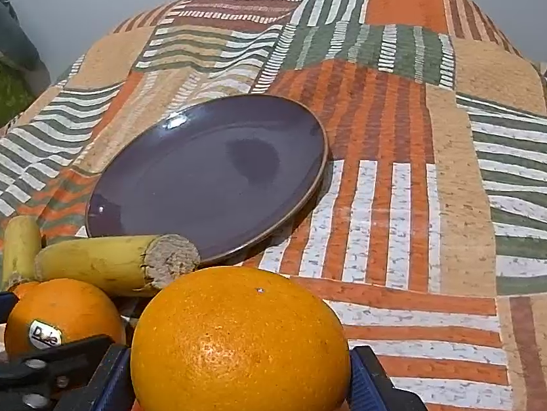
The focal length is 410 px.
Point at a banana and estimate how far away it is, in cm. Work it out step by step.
Position in the image: (134, 265)
Endpoints: (116, 236), (118, 295)
Size in the image = √((118 − 116)² + (295 − 236)²) = 59 px
Real size ≈ 3.2 cm
Depth = focal length × real size / size in the image = 410 × 3.2 / 59 = 22.2 cm
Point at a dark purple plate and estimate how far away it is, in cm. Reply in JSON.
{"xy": [225, 170], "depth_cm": 31.8}
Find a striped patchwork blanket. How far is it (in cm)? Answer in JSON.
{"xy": [473, 238], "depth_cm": 21.0}
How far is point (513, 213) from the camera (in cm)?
21.3
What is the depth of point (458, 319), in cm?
18.4
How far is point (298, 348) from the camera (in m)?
0.094
